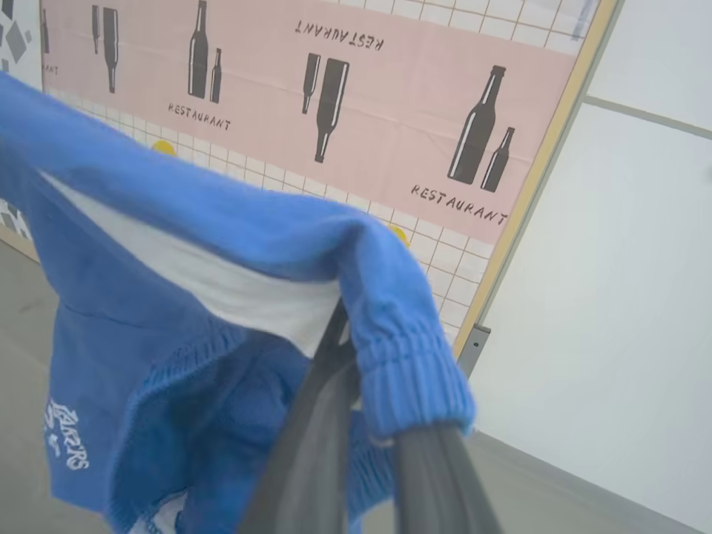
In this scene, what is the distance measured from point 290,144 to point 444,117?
1.006 feet

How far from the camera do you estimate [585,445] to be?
33.36 inches

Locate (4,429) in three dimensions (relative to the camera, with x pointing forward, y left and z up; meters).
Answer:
(0.400, 0.396, -0.183)

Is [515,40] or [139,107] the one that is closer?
[515,40]

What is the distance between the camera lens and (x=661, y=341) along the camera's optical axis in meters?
0.722

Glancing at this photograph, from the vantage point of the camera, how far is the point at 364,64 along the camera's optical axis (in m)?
0.636

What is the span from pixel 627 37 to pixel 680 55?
0.092m

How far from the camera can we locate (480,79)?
576 millimetres

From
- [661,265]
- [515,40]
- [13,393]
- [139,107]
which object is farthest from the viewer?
[139,107]

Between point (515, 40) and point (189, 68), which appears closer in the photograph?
point (515, 40)

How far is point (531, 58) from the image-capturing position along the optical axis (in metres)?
0.542

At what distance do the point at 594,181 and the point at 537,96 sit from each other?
24.6 centimetres

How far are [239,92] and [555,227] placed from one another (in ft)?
2.297

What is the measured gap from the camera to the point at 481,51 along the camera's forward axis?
56.3 cm

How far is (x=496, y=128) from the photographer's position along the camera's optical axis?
0.588m

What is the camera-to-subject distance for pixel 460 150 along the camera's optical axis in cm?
61.8

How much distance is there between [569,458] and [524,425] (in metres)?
0.129

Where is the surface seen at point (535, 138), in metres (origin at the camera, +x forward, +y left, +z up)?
(0.570, -0.282, 0.203)

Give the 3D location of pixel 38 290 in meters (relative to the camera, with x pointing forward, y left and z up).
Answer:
(1.180, 1.035, -0.076)

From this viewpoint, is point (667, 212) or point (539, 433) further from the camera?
point (539, 433)

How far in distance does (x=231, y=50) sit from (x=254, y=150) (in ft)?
0.645

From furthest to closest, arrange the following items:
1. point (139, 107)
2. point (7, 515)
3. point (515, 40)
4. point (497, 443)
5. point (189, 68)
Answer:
point (497, 443), point (139, 107), point (189, 68), point (515, 40), point (7, 515)

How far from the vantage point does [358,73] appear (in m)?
0.645
